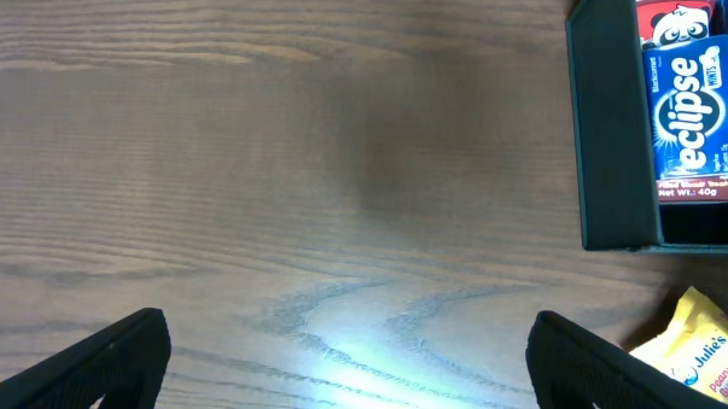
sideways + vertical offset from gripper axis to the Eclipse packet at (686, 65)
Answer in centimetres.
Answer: Right: 19.0 cm; up: 4.1 cm
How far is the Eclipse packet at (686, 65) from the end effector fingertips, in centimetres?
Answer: Roughly 24.8 cm
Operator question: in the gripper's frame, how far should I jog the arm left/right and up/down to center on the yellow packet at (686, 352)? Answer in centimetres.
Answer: Right: 21.8 cm; down: 12.8 cm
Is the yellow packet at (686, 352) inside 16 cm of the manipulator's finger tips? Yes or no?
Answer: No
